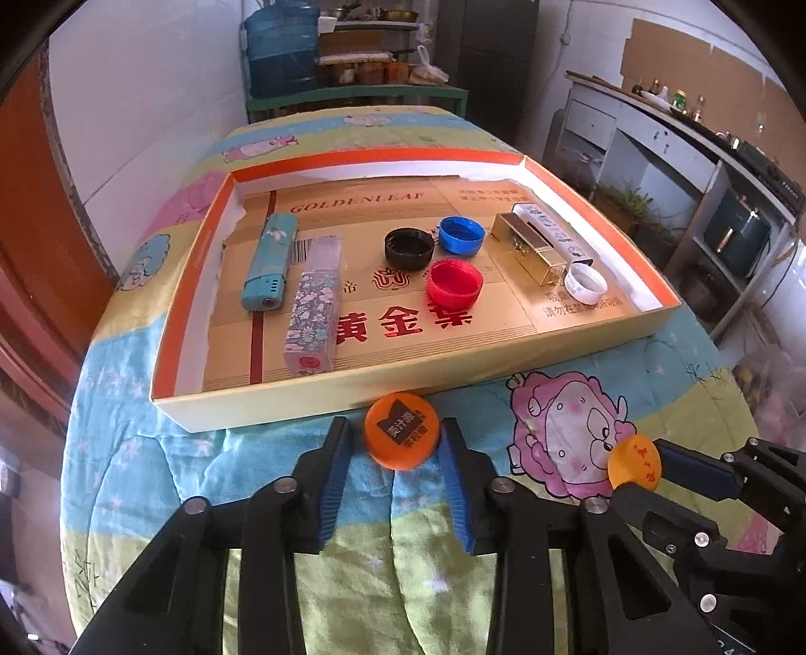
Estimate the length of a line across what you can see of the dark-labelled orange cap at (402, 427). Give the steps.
Physical span ≈ 3.1 cm
Edge pixels: (402, 392), (402, 471)
Span in the image = 471 - 392 = 79 px
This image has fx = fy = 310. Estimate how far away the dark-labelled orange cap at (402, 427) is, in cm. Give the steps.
Distance = focal length · physical span / span in the image = 310 · 3.1 / 79 = 12.2 cm
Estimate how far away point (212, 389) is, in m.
0.132
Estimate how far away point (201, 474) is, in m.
0.107
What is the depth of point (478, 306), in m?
0.171
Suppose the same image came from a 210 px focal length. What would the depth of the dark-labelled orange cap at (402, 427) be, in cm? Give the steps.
Distance = focal length · physical span / span in the image = 210 · 3.1 / 79 = 8.2 cm
